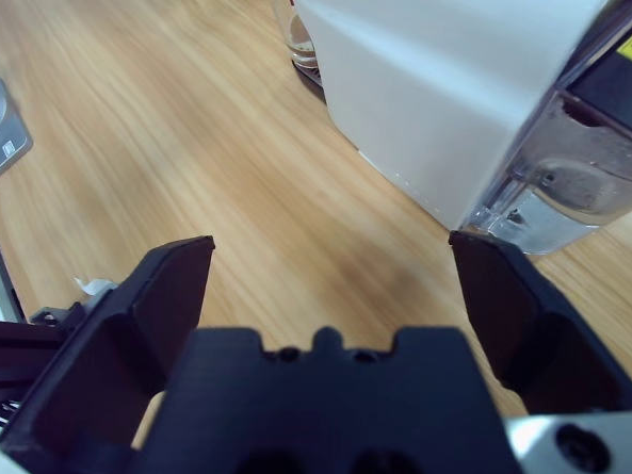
### Camera-to-surface at (x=610, y=258) range (centimeters)?
About 24 centimetres

### is the surface at (x=402, y=178) nearer to camera compared to the surface at (x=55, y=11)
(yes/no)
Yes

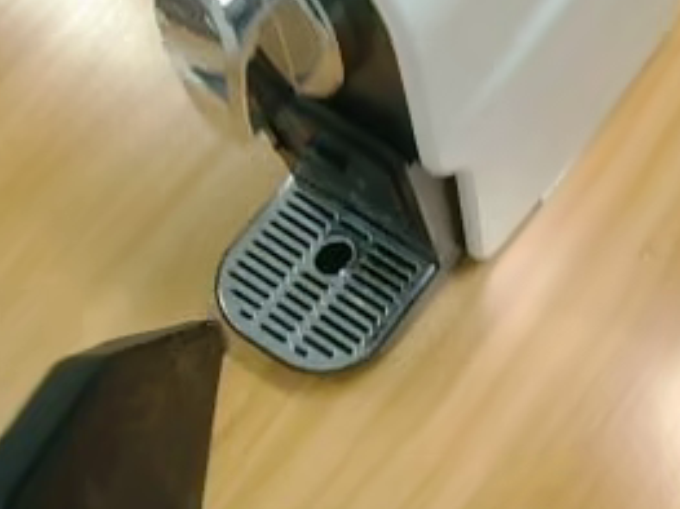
### Camera-to-surface at (x=184, y=251) range (centimeters)?
About 41 centimetres

### is the surface at (x=487, y=112) nearer to camera compared to the surface at (x=487, y=213)
(yes/no)
Yes

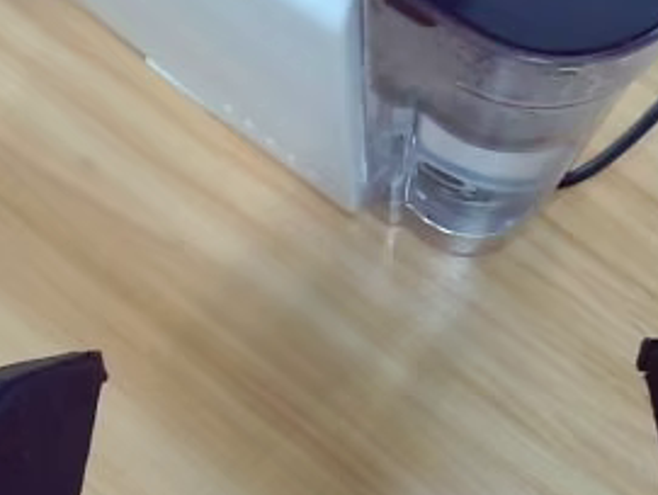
### Camera-to-surface at (x=392, y=353) range (centimeters)?
About 32 centimetres

